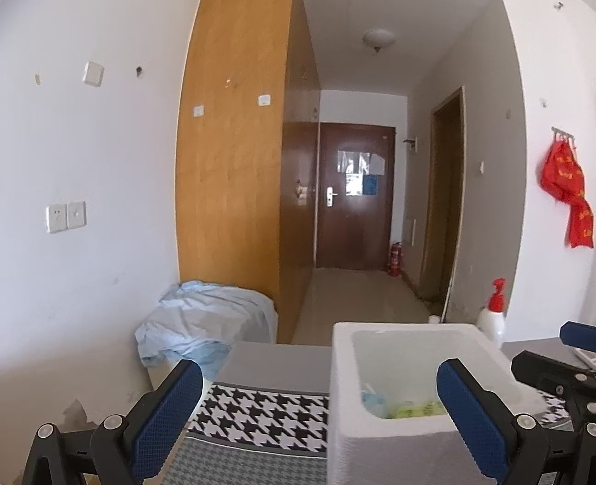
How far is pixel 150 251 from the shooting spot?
1.222 metres

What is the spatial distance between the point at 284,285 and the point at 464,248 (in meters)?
1.319

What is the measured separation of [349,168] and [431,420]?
147.10 inches

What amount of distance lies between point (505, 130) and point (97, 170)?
1988mm

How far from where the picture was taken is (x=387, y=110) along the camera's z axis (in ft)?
11.365

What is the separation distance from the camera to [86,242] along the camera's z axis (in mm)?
808

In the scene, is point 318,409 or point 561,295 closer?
point 318,409

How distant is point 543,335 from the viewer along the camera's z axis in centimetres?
116.2

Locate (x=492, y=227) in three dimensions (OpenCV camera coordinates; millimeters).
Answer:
(1166, -125, 1432)

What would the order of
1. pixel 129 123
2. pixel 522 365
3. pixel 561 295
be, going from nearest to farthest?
1. pixel 522 365
2. pixel 129 123
3. pixel 561 295

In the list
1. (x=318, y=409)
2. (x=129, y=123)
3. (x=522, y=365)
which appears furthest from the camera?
(x=129, y=123)

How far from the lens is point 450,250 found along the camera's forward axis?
2.200m

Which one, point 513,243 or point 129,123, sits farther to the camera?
point 513,243

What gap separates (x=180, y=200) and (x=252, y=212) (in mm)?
415

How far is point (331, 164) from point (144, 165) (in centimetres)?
287.5

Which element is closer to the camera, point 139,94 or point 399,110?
point 139,94

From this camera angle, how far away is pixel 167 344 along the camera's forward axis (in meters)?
1.002

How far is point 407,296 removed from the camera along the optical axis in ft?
9.327

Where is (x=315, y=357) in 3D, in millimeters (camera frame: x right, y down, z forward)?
(33, 218, 508)

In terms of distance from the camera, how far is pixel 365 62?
2.545 meters

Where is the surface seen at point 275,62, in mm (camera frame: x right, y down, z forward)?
(-128, -924, 1244)

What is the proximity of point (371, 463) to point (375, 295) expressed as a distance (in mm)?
2864

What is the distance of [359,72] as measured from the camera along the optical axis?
9.357 ft
